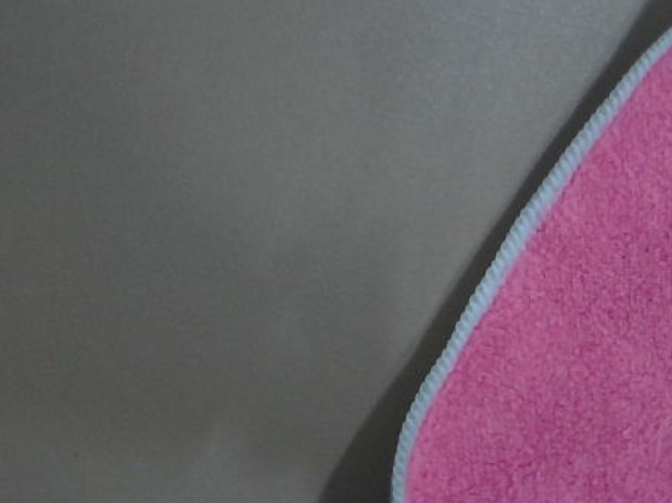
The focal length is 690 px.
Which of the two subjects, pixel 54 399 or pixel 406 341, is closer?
pixel 54 399

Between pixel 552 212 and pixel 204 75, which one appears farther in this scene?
pixel 552 212

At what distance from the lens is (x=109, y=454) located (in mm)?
158

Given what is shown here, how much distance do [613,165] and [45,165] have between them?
0.14m

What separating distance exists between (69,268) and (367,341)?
7.2cm

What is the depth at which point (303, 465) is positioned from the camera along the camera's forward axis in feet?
0.56

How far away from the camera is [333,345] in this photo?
171 mm

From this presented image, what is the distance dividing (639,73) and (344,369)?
0.11 metres

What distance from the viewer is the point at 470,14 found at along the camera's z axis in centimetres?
17.8

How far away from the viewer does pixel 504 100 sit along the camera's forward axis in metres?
0.18

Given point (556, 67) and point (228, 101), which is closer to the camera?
point (228, 101)

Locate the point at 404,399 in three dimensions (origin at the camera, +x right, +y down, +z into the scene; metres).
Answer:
(0.018, 0.038, 0.177)

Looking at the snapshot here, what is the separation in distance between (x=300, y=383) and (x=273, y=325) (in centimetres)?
1.6

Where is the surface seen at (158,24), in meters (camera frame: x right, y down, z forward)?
(-0.040, -0.051, 0.157)

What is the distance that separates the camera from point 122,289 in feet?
0.52

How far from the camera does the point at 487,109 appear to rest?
0.592ft

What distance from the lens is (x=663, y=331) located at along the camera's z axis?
196mm

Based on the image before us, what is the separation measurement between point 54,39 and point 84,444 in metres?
0.09

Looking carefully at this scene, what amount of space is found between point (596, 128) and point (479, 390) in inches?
3.06

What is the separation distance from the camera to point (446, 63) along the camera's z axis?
17.6cm

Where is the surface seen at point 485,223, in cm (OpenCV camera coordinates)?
(3.9, -0.7, 18.1)
